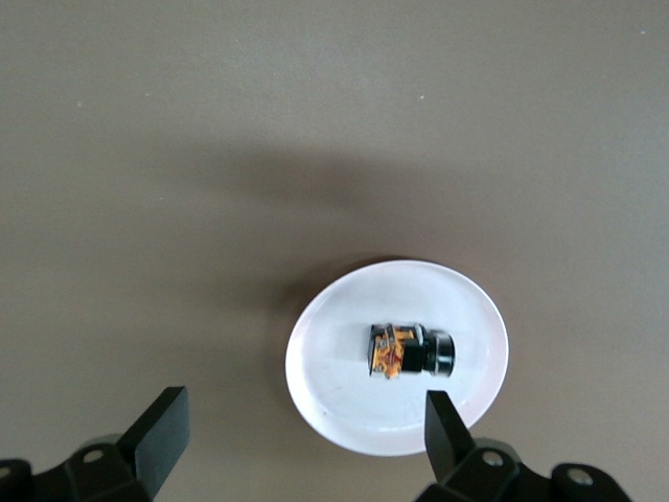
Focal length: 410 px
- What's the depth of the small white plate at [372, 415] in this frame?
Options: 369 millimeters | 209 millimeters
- 369 millimeters
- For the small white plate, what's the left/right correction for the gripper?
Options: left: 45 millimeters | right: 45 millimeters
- right: 45 millimeters
